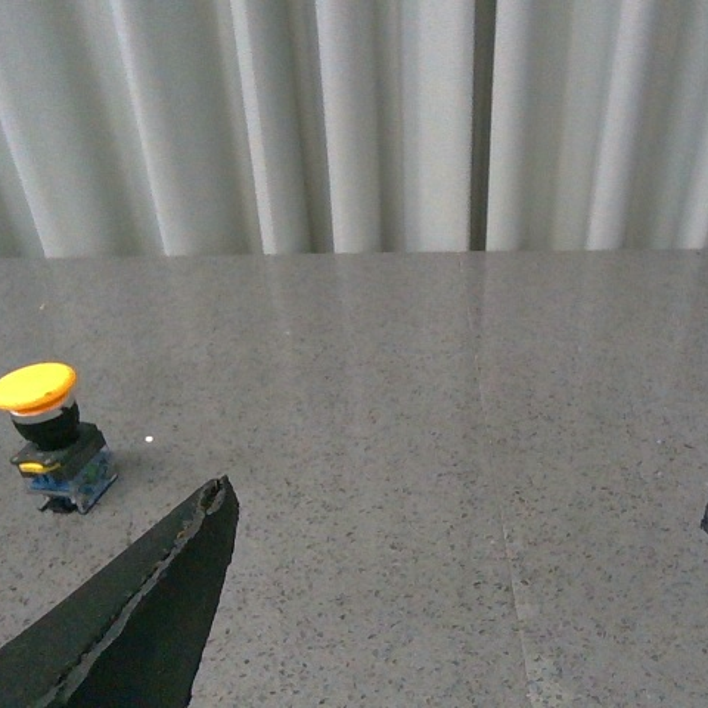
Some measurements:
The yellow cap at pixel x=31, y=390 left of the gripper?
Yes.
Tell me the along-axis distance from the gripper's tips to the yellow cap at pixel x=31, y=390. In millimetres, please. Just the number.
165
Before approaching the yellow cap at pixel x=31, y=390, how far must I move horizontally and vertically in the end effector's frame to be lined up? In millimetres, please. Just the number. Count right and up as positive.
[-194, -86]
